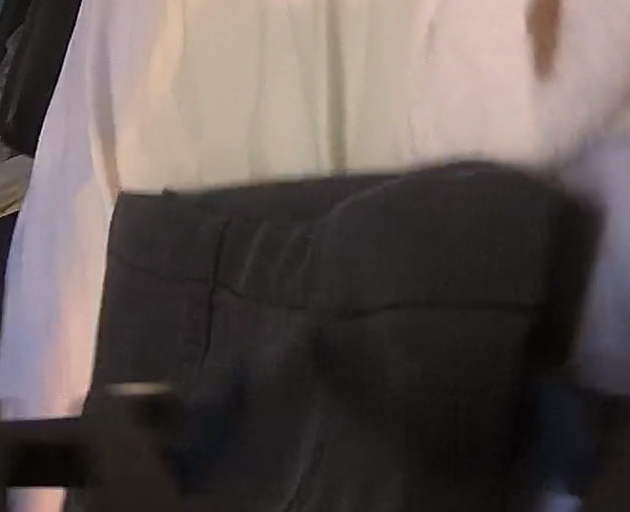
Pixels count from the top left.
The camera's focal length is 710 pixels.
From where this photo was taken, how far away is pixel (15, 396)? -> 17.8 in
What's the camera's distance to pixel (597, 236)? -> 5.6 in
Of the two, pixel (281, 86) and pixel (618, 382), which is closest to the camera? -> Pixel (618, 382)
Depth to pixel (85, 56), please. -> 18.5 in
Quick one: depth of pixel (126, 29)? -> 16.3 in
